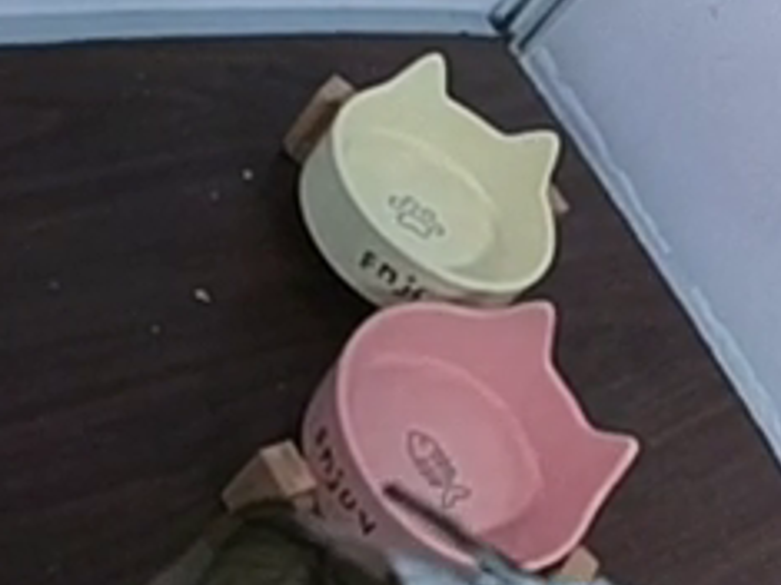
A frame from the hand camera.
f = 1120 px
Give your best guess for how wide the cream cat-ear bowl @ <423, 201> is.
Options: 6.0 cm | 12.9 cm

12.9 cm

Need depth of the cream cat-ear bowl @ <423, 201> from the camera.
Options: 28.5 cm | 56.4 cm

56.4 cm

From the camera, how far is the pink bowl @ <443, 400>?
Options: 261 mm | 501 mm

501 mm

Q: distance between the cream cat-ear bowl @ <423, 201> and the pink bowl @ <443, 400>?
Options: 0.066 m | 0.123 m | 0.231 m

0.123 m

